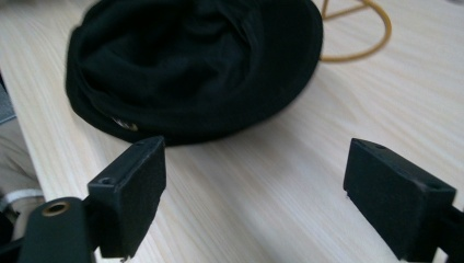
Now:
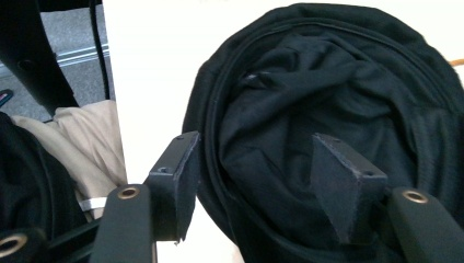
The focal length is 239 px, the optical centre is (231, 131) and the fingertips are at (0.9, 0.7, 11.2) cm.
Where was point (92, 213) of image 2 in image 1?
[11, 208]
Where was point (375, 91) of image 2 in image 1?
[208, 10]
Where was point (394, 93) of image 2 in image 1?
[219, 7]
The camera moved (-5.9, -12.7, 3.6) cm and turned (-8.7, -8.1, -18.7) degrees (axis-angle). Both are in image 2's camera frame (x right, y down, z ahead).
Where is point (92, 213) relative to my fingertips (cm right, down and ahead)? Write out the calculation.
Match in image 1: (11, 208)
Lens distortion: small
Without the rotation = (11, 208) rotated by (8.7, 8.1, 18.7) degrees = (63, 104)
Parallax in y = 104 - 213 = -109 px
Pixels from centre = 104 - 131 = -27 px
Depth = (focal length * move down - pixels from centre * move ahead) / parallax = (239 * (-12.7) - (-27) * 3.6) / (-109) = (-3035.3 - (-97.2)) / (-109) = -2938.1 / (-109) = 27.0 cm
Right of the camera ≈ -15.9 cm
Down from the camera ≈ 9.4 cm
Offset = (right, down, depth) - fingertips = (-15.9, 9.4, 27.0) - (0.9, 0.7, 11.2) = (-16.8, 8.7, 15.8) cm
Is that point where the fingertips would close? no
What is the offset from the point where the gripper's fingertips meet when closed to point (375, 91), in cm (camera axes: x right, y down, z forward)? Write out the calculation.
Match in image 1: (208, 10)
Lens distortion: small
Without the rotation = (208, 10) rotated by (8.7, 8.1, 18.7) degrees = (291, -36)
Parallax in y = -36 - 91 = -127 px
Pixels from centre = -36 - 131 = -167 px
Depth = (focal length * move down - pixels from centre * move ahead) / parallax = (239 * (-12.7) - (-167) * 3.6) / (-127) = (-3035.3 - (-601.2)) / (-127) = -2434.1 / (-127) = 19.2 cm
Right of the camera = (x - centre x) * depth / focal length = (375 - 231) * 19.2 / 239 = 11.6 cm
Down from the camera = (y - centre y) * depth / focal length = (91 - 131) * 19.2 / 239 = -3.2 cm
Offset = (right, down, depth) - fingertips = (11.6, -3.2, 19.2) - (0.9, 0.7, 11.2) = (10.7, -3.9, 8.0) cm
Is that point where the fingertips would close? no
